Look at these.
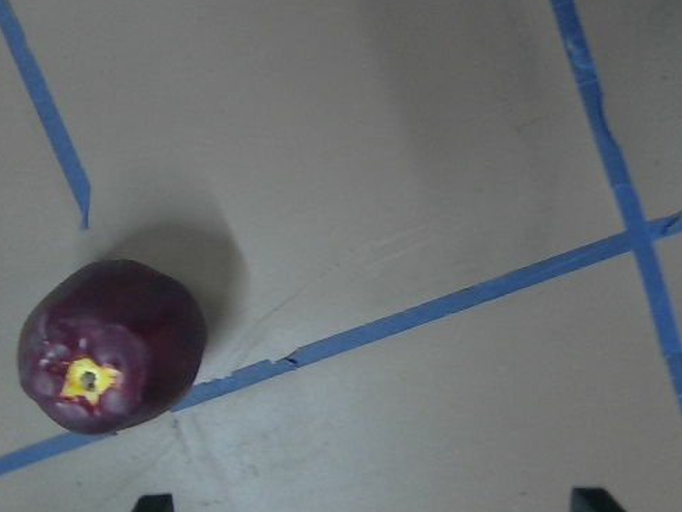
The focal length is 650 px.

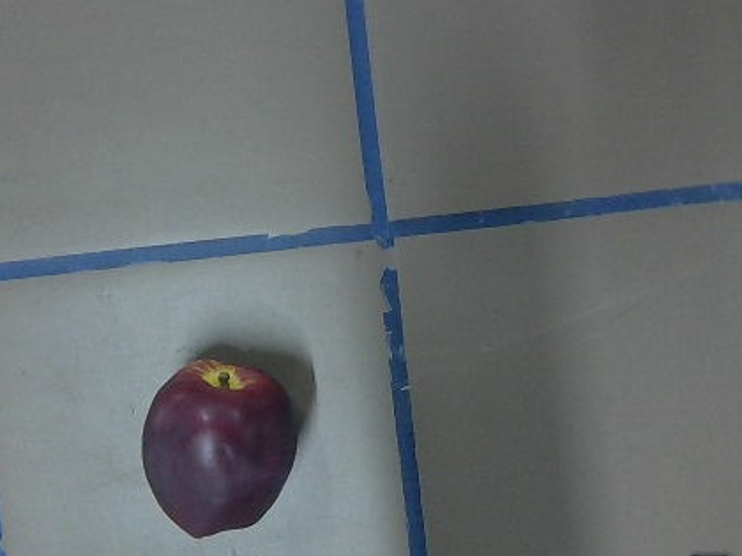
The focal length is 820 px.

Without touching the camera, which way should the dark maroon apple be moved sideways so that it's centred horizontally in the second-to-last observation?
right
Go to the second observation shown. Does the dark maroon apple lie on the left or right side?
left
